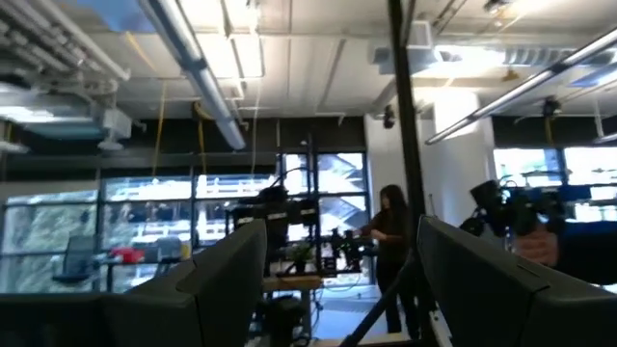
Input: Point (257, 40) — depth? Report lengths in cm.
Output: 319.8cm.
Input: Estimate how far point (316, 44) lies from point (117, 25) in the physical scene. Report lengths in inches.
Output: 72.9in.
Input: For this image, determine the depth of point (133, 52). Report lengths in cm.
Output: 329.9cm.
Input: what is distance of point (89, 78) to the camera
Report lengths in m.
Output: 3.318m.
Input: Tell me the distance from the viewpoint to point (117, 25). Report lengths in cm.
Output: 242.1cm.
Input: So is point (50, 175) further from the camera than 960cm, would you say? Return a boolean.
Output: False
